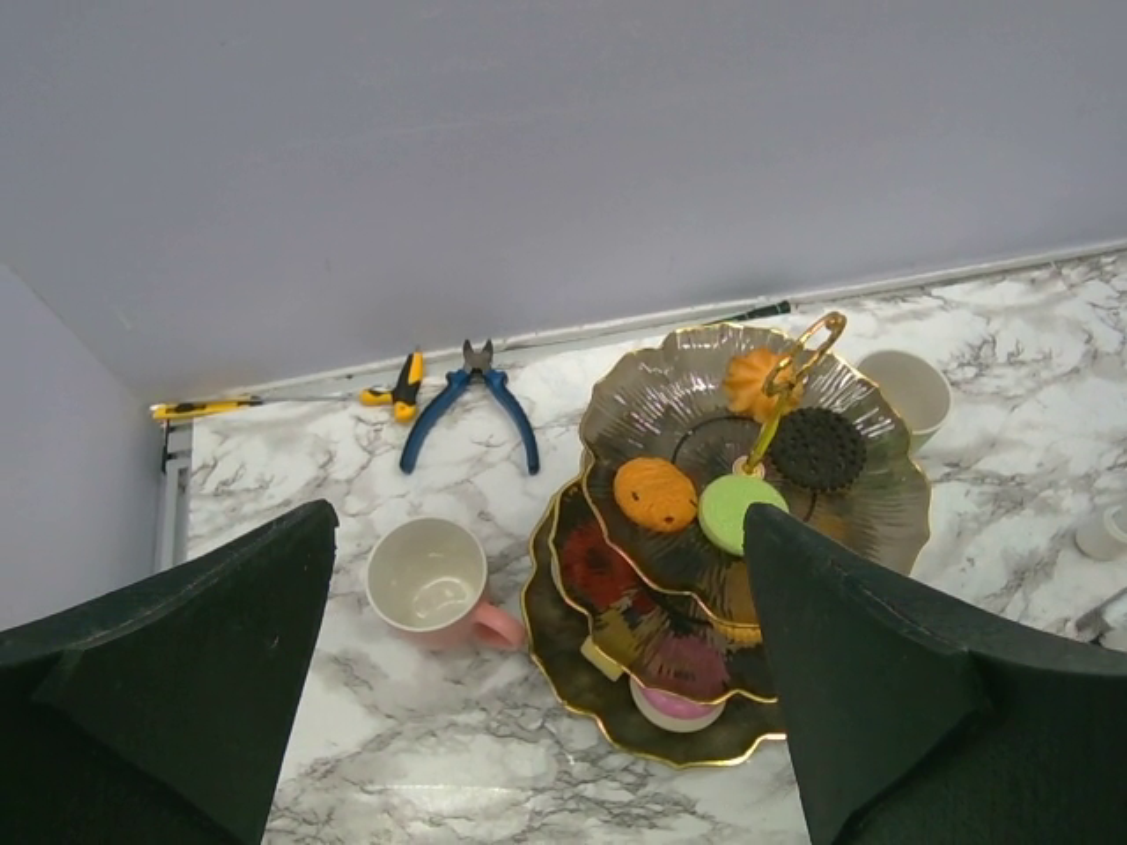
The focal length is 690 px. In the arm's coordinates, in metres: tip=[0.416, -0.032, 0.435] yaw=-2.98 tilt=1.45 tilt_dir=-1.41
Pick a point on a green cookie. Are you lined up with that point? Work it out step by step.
Green cookie: at (726, 500)
Where the gripper would land, going straight down: (551, 768)
Offset right in the picture ≈ 0.088 m
Offset up in the picture ≈ 0.090 m
Picture right, in the arm's axes = (cos(yaw), sin(yaw)) = (cos(-2.98), sin(-2.98)) = (-0.987, -0.161)
Picture up, in the arm's axes = (-sin(yaw), cos(yaw)) = (0.161, -0.987)
Move = offset right × picture right + offset up × picture up = 0.088 × (-0.987, -0.161) + 0.090 × (0.161, -0.987) = (-0.072, -0.103) m
New position = tip + move = (0.416, -0.032) + (-0.072, -0.103) = (0.344, -0.135) m
Length of the move = √((-0.072)² + (-0.103)²) = 0.126 m
Lined up (within 0.02 m)? 0.126 ≥ 0.02, so no
